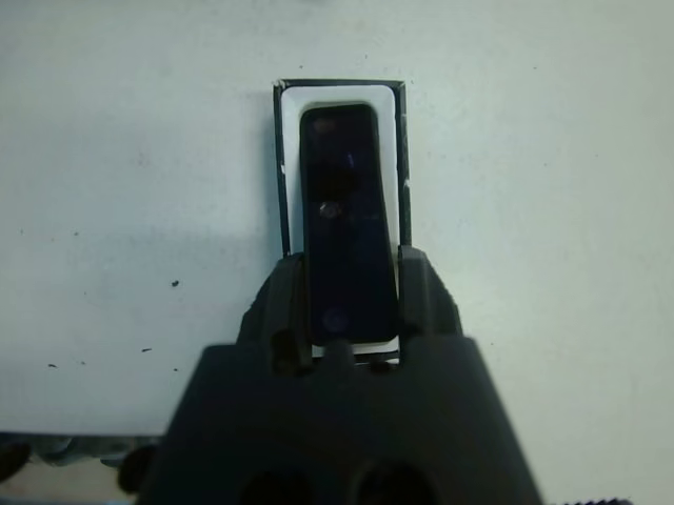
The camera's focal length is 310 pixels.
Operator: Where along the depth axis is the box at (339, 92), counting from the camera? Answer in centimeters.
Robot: Maybe 10.8 cm.
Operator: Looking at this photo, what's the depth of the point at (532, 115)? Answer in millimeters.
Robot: It's about 139 mm away.
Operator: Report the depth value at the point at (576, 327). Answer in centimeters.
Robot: Around 14.9 cm.
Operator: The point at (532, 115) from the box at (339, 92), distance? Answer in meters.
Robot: Somewhere around 0.091 m.
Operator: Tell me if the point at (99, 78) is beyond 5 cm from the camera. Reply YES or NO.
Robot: YES.
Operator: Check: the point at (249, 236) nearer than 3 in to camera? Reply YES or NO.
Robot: NO.
